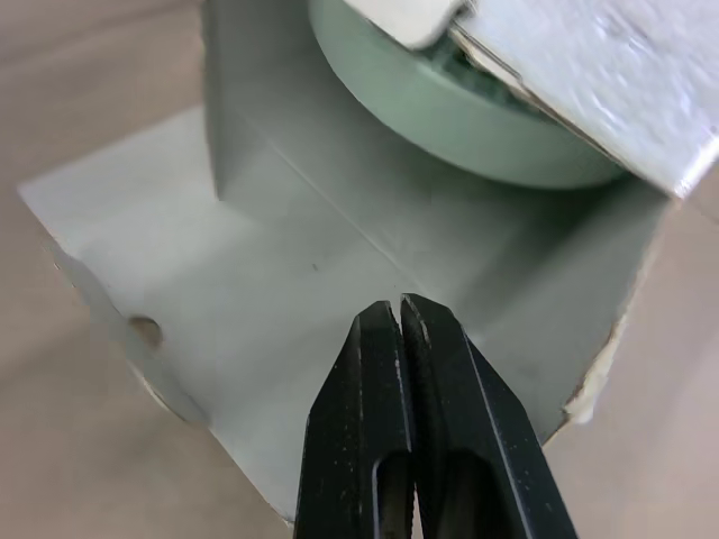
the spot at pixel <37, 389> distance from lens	4.7 inches
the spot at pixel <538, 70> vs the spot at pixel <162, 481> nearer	The spot at pixel <538, 70>
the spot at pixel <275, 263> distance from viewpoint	5.9 inches
